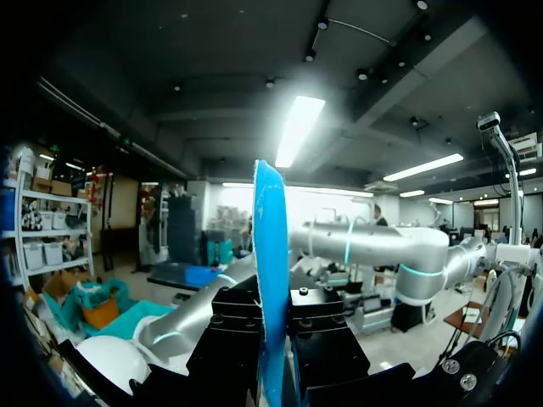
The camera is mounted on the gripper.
<question>Need depth of the surface at (181, 74) from the camera. Report lengths in feet. Reply in plain English.</question>
<answer>The surface at (181, 74) has a depth from the camera of 5.2 ft.</answer>
<question>Need depth of the surface at (344, 181) from the camera. Report lengths in feet. Reply in plain English.</question>
<answer>The surface at (344, 181) has a depth from the camera of 15.9 ft.</answer>
<question>Need depth of the surface at (409, 214) from the camera. Report lengths in feet. Reply in plain English.</question>
<answer>The surface at (409, 214) has a depth from the camera of 14.9 ft.</answer>
<question>Need depth of the surface at (299, 170) from the camera. Report lengths in feet. Reply in plain English.</question>
<answer>The surface at (299, 170) has a depth from the camera of 15.8 ft.</answer>
<question>Need depth of the surface at (355, 141) from the camera. Report lengths in feet. Reply in plain English.</question>
<answer>The surface at (355, 141) has a depth from the camera of 10.1 ft.</answer>
<question>Need depth of the surface at (137, 293) from the camera. Report lengths in feet. Reply in plain English.</question>
<answer>The surface at (137, 293) has a depth from the camera of 6.9 ft.</answer>
